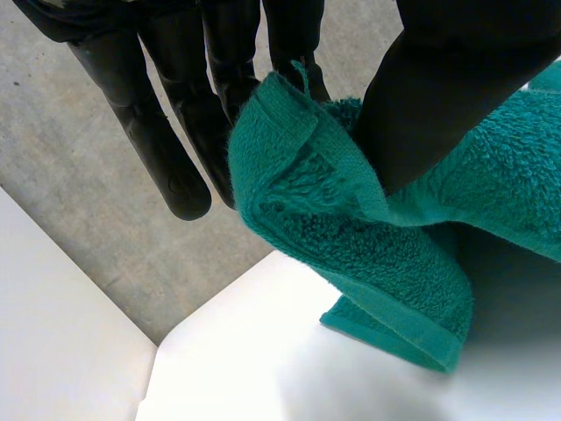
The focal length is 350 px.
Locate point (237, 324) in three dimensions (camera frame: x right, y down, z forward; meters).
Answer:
(-0.063, 0.158, 0.488)

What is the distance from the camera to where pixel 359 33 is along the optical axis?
61.9cm

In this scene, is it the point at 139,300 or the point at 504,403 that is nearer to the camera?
the point at 504,403

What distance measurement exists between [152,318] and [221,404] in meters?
0.33

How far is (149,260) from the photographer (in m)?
0.61

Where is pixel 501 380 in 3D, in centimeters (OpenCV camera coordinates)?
(13.6, 10.3, 21.0)

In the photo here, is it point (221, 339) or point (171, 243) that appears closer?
point (221, 339)

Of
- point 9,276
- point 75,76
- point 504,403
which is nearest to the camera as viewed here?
point 504,403

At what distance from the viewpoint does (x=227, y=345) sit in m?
0.46

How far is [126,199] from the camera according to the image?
0.59 metres

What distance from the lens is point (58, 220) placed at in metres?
0.57

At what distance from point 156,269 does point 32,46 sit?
0.40m

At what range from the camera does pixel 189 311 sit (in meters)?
0.64

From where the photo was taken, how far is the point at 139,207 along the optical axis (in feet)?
1.95

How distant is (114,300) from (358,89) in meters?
0.59

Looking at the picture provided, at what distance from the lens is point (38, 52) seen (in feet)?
1.71

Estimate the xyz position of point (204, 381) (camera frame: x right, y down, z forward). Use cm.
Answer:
(-9.4, 20.5, 41.9)

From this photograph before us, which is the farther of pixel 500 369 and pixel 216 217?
pixel 216 217

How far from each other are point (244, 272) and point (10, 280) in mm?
352

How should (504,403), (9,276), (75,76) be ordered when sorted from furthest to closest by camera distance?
(75,76), (9,276), (504,403)

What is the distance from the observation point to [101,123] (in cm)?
55.7

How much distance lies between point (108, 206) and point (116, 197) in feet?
0.07

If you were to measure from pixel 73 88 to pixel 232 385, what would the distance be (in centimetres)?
50.3
